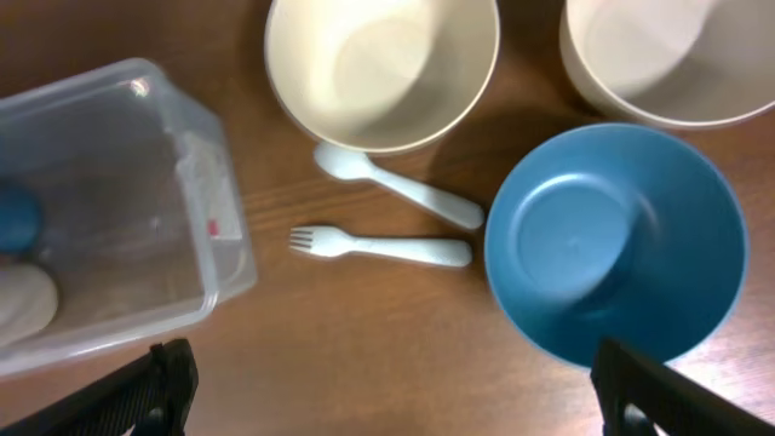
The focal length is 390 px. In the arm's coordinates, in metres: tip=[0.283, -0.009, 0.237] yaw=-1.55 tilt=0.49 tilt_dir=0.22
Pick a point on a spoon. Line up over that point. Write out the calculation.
Spoon: pixel (345, 164)
Where the gripper would land: (414, 271)
Error right in the image ≈ -0.060 m
Error up in the image ≈ 0.093 m
Image right, in the arm's axes = (cos(yaw), sin(yaw)) = (cos(-1.55), sin(-1.55)) = (0.021, -1.000)
Image up, in the arm's axes = (-sin(yaw), cos(yaw)) = (1.000, 0.021)
Move = error right × image right + error up × image up = -0.060 × (0.021, -1.000) + 0.093 × (1.000, 0.021) = (0.092, 0.062) m
New position = tip + move = (0.283, -0.009) + (0.092, 0.062) = (0.375, 0.053) m
Length of the move = √(0.092² + 0.062²) = 0.111 m
Lined up before moving (within 0.02 m)? 0.111 ≥ 0.02, so no
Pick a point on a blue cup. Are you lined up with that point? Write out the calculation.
Blue cup: pixel (618, 237)
Where the gripper would land: (414, 271)
Error right in the image ≈ 0.166 m
Error up in the image ≈ 0.030 m
Image right, in the arm's axes = (cos(yaw), sin(yaw)) = (cos(-1.55), sin(-1.55)) = (0.021, -1.000)
Image up, in the arm's axes = (-sin(yaw), cos(yaw)) = (1.000, 0.021)
Move = error right × image right + error up × image up = 0.166 × (0.021, -1.000) + 0.030 × (1.000, 0.021) = (0.033, -0.165) m
New position = tip + move = (0.283, -0.009) + (0.033, -0.165) = (0.316, -0.174) m
Length of the move = √(0.033² + (-0.165)²) = 0.168 m
Lined up (within 0.02 m)? 0.168 ≥ 0.02, so no
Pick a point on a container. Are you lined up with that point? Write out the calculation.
Container: pixel (114, 144)
Where the gripper would land: (414, 271)
Error right in the image ≈ -0.290 m
Error up in the image ≈ 0.117 m
Image right, in the arm's axes = (cos(yaw), sin(yaw)) = (cos(-1.55), sin(-1.55)) = (0.021, -1.000)
Image up, in the arm's axes = (-sin(yaw), cos(yaw)) = (1.000, 0.021)
Move = error right × image right + error up × image up = -0.290 × (0.021, -1.000) + 0.117 × (1.000, 0.021) = (0.111, 0.292) m
New position = tip + move = (0.283, -0.009) + (0.111, 0.292) = (0.394, 0.283) m
Length of the move = √(0.111² + 0.292²) = 0.312 m
Lined up (within 0.02 m)? 0.312 ≥ 0.02, so no
